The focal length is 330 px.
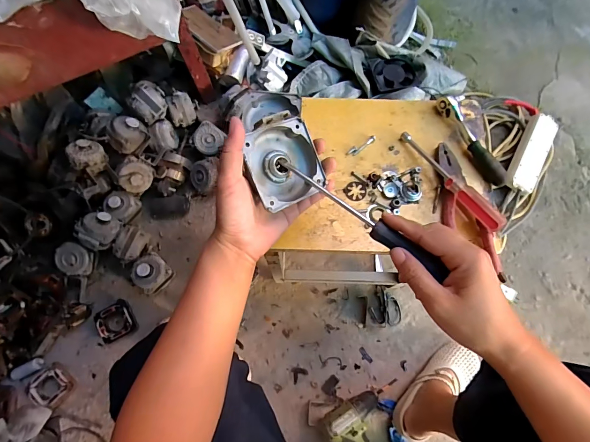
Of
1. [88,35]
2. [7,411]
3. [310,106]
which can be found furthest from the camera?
[7,411]

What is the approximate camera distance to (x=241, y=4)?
93.9cm

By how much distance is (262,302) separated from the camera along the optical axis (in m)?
0.846

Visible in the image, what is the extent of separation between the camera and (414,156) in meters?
0.474

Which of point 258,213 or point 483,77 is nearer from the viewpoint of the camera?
point 258,213

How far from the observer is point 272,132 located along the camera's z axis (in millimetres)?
355

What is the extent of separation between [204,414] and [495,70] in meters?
1.295

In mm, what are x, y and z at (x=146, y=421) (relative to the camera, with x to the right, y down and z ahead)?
(-123, 166, 275)

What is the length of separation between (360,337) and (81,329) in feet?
2.260

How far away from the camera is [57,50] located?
1.122 ft

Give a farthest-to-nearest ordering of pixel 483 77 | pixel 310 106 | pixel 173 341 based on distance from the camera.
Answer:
pixel 483 77
pixel 310 106
pixel 173 341

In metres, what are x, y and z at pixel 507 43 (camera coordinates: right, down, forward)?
(0.697, -0.584, 1.093)

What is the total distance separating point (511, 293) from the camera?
83.2 centimetres

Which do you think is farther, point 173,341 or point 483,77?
point 483,77

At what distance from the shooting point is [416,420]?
66.2cm

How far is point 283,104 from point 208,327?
0.325m

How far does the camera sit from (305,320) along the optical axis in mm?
827

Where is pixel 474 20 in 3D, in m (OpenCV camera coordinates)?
(0.595, -0.666, 1.104)

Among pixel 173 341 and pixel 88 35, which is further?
pixel 88 35

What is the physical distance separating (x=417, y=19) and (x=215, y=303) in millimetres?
1186

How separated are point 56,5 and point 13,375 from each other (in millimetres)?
835

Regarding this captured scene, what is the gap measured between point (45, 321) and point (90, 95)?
0.585 meters

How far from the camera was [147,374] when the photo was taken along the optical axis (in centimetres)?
29.5
